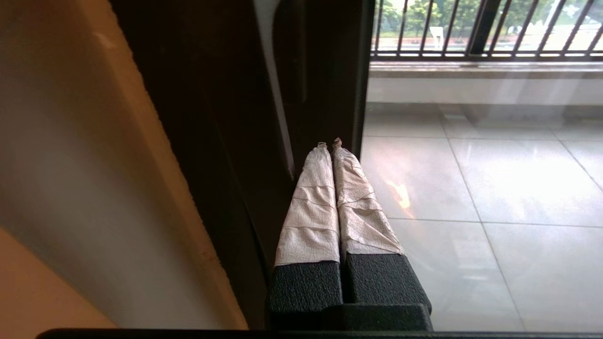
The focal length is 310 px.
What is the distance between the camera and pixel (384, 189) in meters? 1.4
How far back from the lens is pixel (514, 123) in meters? 1.7
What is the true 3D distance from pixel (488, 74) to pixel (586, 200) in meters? 0.7
